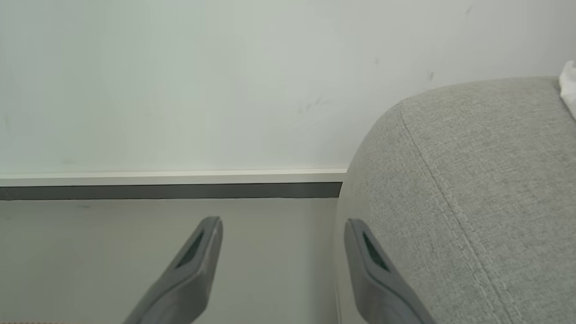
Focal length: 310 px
farther target (the spot at pixel x=178, y=57, the spot at pixel x=409, y=176) = The spot at pixel x=178, y=57
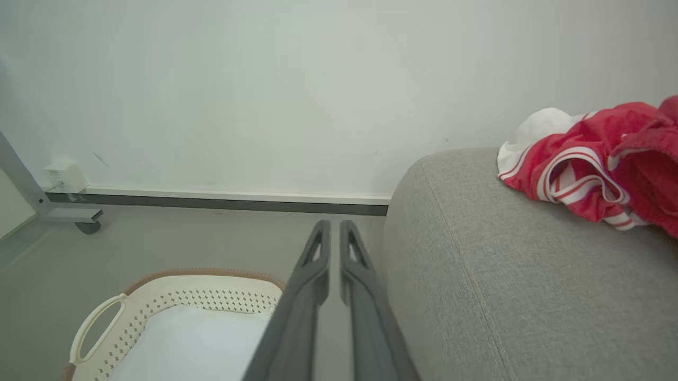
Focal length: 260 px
farther target (the spot at pixel x=491, y=121, the spot at pixel x=258, y=321) = The spot at pixel x=491, y=121
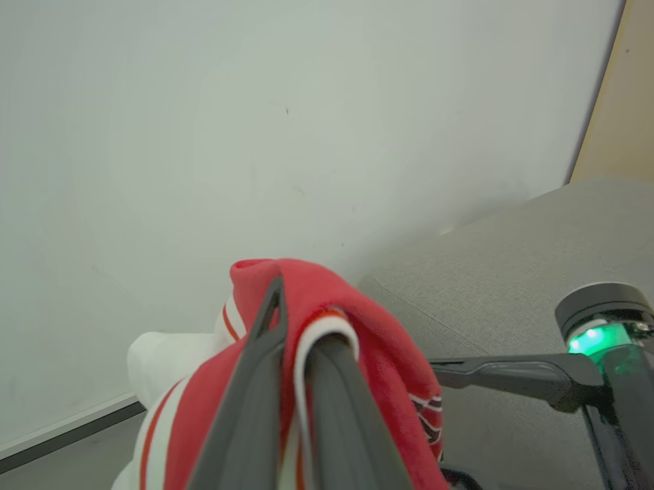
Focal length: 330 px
farther target (the spot at pixel x=247, y=224, the spot at pixel x=402, y=301) = The spot at pixel x=247, y=224
